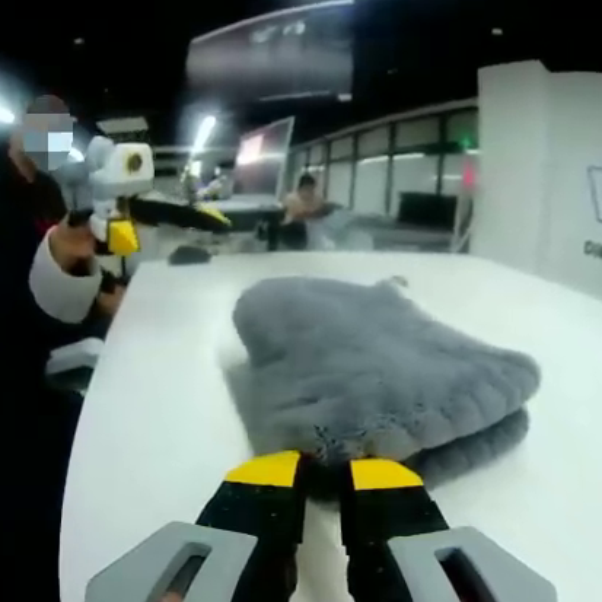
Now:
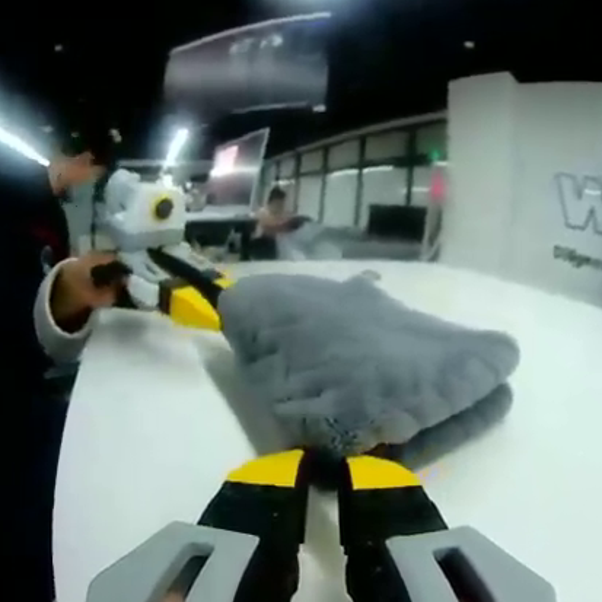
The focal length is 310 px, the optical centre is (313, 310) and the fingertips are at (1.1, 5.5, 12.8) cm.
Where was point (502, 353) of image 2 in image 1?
[521, 376]
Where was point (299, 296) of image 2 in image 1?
[315, 302]
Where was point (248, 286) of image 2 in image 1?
[266, 290]
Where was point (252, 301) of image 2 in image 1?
[267, 306]
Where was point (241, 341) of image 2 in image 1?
[253, 345]
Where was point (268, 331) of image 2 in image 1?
[278, 337]
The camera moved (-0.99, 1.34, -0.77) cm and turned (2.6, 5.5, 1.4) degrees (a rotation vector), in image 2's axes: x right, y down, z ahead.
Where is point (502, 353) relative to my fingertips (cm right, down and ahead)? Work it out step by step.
Match in image 1: (521, 376)
Lens distortion: too large to triangulate
Depth ≈ 17.5 cm
Right of the camera ≈ 12.3 cm
Down from the camera ≈ 2.8 cm
Offset = (right, down, depth) - fingertips = (12.3, 2.8, 17.5) - (1.1, 5.5, 12.8) = (11.2, -2.7, 4.7) cm
Between the fingers? no
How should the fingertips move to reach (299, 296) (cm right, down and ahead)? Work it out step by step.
Match in image 1: (315, 302)
Lens distortion: small
Corrected for the turn = (315, 302) rotated by (-2.6, -5.5, -1.4) degrees = (285, 316)
Shift in y = 316 - 296 = 20 px
Pixels from centre = 316 - 310 = 6 px
Depth = (focal length × move down - pixels from centre × move ahead) / shift = (310 × 1.34 - 6 × (-0.77)) / 20 = (415.4 - (-4.62)) / 20 = 420.02 / 20 = 21.0 cm
Right of the camera = (x - centre x) × depth / focal length = (299 - 313) × 21.0 / 310 = -0.9 cm
Down from the camera = (y - centre y) × depth / focal length = (296 - 310) × 21.0 / 310 = -0.9 cm
Offset = (right, down, depth) - fingertips = (-0.9, -0.9, 21.0) - (1.1, 5.5, 12.8) = (-2.0, -6.4, 8.2) cm
Between the fingers? no
